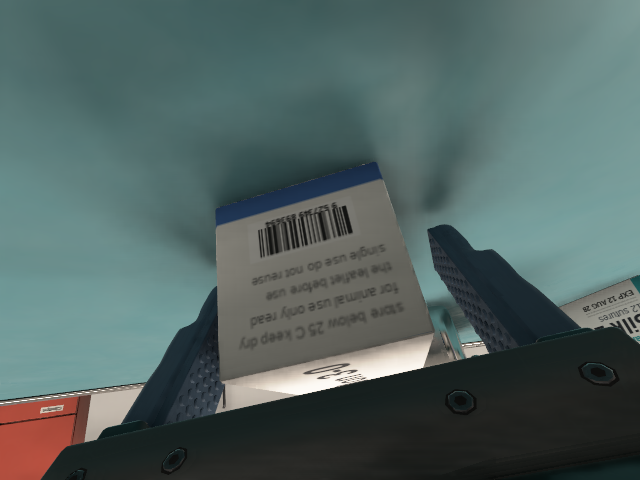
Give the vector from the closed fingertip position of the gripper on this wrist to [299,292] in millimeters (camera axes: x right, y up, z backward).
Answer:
(-12, 0, 54)

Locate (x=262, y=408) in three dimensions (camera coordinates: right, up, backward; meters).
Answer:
(-0.011, -0.032, -0.064)

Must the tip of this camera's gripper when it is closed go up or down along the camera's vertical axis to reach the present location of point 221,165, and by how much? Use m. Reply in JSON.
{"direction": "up", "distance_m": 0.039}

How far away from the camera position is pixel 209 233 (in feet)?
0.443

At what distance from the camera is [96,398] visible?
3.824 feet

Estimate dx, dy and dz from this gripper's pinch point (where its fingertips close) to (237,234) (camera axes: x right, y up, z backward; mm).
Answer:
(-33, 17, 39)

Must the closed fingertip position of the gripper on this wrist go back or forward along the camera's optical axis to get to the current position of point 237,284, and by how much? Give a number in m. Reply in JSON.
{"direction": "back", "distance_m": 0.048}

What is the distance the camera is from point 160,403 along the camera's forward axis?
0.303 ft

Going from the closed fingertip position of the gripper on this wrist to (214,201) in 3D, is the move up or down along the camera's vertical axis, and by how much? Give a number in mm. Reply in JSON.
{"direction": "up", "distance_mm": 29}

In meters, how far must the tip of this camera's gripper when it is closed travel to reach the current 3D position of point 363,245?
0.054

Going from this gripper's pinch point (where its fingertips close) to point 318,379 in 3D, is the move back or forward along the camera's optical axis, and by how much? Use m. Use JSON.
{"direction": "back", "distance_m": 0.032}

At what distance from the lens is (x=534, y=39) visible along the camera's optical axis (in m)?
0.085

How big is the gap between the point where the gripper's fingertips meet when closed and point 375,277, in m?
0.058

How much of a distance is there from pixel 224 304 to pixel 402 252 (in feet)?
0.182

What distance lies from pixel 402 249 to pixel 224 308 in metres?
0.056

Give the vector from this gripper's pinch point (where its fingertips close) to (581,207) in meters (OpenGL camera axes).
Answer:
(0.130, 0.033, -0.022)

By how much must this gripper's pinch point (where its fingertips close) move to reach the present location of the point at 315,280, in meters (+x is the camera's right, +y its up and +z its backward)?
(-0.007, 0.004, 0.053)

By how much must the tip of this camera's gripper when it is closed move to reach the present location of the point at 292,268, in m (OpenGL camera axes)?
(-0.014, 0.007, 0.050)

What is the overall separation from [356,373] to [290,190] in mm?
71

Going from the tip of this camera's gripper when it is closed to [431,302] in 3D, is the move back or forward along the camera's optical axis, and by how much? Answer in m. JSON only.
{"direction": "forward", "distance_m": 0.130}
